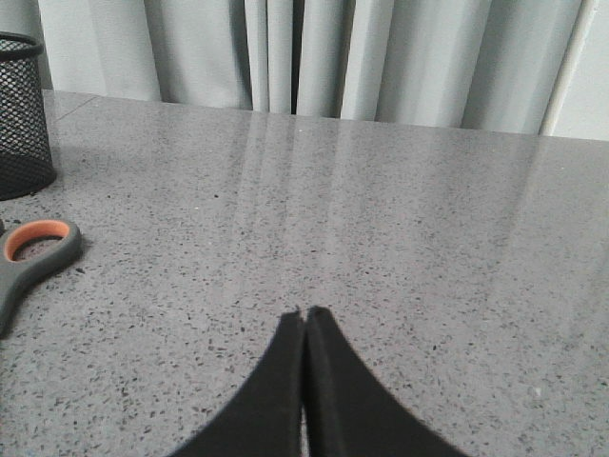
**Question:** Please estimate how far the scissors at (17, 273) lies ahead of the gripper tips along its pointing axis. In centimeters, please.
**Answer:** 11.3 centimetres

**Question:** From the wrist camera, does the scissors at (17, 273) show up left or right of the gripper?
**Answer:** left

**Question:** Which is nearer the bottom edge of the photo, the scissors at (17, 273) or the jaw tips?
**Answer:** the jaw tips

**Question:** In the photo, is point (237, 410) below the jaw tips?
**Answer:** yes

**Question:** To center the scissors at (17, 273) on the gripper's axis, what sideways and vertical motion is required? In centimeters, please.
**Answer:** left: 14.3 centimetres and down: 3.7 centimetres

